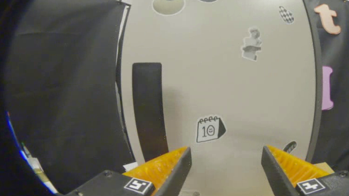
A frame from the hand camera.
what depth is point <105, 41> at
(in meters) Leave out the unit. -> 0.992
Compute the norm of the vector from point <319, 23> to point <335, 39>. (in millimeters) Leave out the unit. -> 163
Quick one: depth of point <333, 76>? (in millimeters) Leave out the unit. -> 506
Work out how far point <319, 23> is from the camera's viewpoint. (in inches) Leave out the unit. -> 19.5
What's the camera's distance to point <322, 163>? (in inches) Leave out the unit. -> 18.8
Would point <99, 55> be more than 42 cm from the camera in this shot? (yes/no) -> yes
